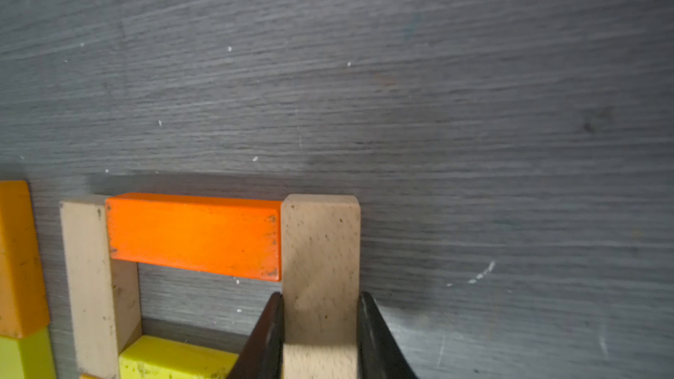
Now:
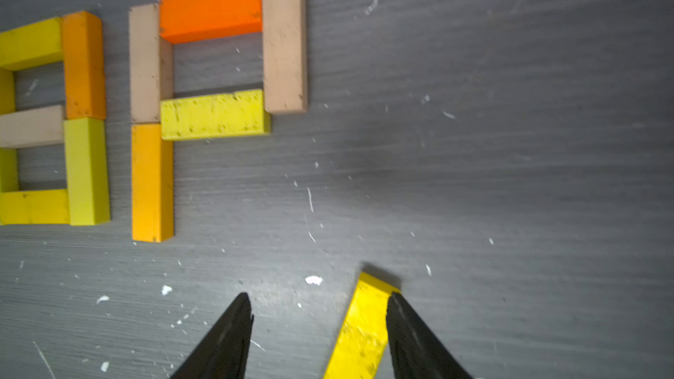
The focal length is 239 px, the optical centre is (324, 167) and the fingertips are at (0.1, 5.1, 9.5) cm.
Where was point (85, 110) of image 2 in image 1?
[13, 330]
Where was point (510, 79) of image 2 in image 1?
out of view
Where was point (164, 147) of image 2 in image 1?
out of view
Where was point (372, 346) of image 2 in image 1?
out of view
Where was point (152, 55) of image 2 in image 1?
[101, 287]
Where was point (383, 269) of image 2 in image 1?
out of view
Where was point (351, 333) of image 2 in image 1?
out of view
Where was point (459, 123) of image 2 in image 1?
out of view
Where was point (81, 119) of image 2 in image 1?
[9, 340]
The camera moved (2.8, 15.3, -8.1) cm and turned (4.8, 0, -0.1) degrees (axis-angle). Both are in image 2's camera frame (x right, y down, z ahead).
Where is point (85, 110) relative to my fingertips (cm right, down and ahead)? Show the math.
Same point in image 1: (13, 330)
Lens distortion: small
With the camera's turn undone = (13, 330) rotated by (-4.8, 0, 0.1) degrees = (-7, 361)
Disparity in y = 361 - 110 = 251 px
Pixels from centre = 361 - 167 = 194 px
Depth = (focal length * move down - pixels from centre * move ahead) / disparity = (239 * 15.3 - 194 * (-8.1)) / 251 = (3656.7 - (-1571.4)) / 251 = 5228.1 / 251 = 20.8 cm
Right of the camera ~ -20.9 cm
Down from the camera ~ -4.7 cm
Offset = (right, down, depth) - fingertips = (-20.9, -4.7, 20.8) - (0.1, 5.1, 9.5) = (-21.0, -9.8, 11.3) cm
Is that point where the fingertips would close? no
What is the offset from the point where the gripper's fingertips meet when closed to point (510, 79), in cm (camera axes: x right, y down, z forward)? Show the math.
Same point in image 1: out of view, so can't triangulate
Depth by eye ~ 15.0 cm
Right of the camera ~ 11.7 cm
Down from the camera ~ -5.2 cm
Offset = (right, down, depth) - fingertips = (11.7, -5.2, 15.0) - (0.1, 5.1, 9.5) = (11.6, -10.3, 5.5) cm
Is that point where the fingertips would close? no
